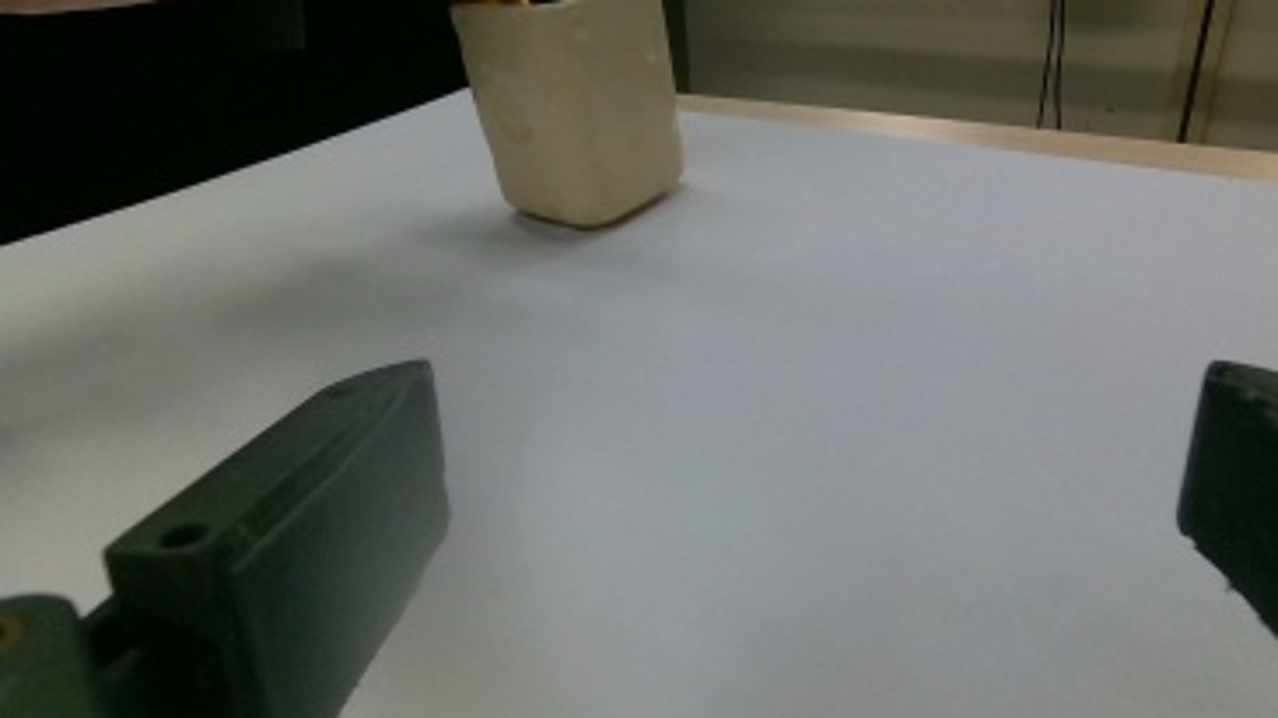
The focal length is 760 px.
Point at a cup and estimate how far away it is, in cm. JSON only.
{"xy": [568, 57], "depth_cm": 33.6}
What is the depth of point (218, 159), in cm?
73.8
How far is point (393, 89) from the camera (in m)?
0.88
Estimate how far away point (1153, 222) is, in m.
0.33
